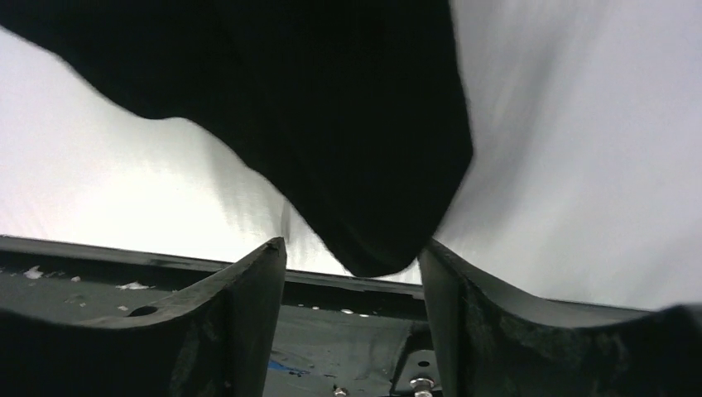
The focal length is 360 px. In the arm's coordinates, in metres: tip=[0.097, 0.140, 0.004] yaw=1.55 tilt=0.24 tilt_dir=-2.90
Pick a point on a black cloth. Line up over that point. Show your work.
Black cloth: pixel (318, 82)
Spot straight below the gripper: (352, 244)
Gap right in the image: about -0.009 m
Gap up in the image: about 0.069 m
Image right, in the arm's axes = (cos(yaw), sin(yaw)) = (cos(1.55), sin(1.55)) = (0.021, 1.000)
Image up, in the arm's axes = (-sin(yaw), cos(yaw)) = (-1.000, 0.021)
Move = gap right * image right + gap up * image up = -0.009 * (0.021, 1.000) + 0.069 * (-1.000, 0.021) = (-0.069, -0.008) m
Goal = tip + move = (0.097, 0.140) + (-0.069, -0.008) = (0.028, 0.132) m
Length of the move = sqrt((-0.069)^2 + (-0.008)^2) = 0.069 m
Already lined up (within 0.02 m)? 0.069 >= 0.02, so no
